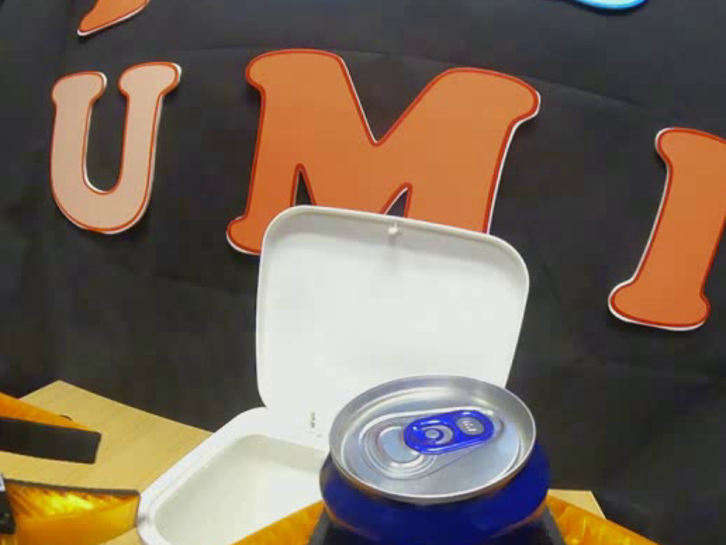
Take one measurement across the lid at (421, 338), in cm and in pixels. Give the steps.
Real size ≈ 19.1 cm
Edges: (257, 317), (513, 351)
Size in pixels = sqrt((513 - 257)^2 + (351 - 317)^2) = 258 px
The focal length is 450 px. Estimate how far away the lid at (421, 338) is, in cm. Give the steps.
Depth = focal length * real size / size in pixels = 450 * 19.1 / 258 = 33.3 cm
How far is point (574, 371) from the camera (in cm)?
59.1
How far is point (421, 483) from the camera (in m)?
0.102
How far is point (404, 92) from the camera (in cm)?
45.3
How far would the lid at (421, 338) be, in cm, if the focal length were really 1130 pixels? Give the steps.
Depth = focal length * real size / size in pixels = 1130 * 19.1 / 258 = 83.7 cm
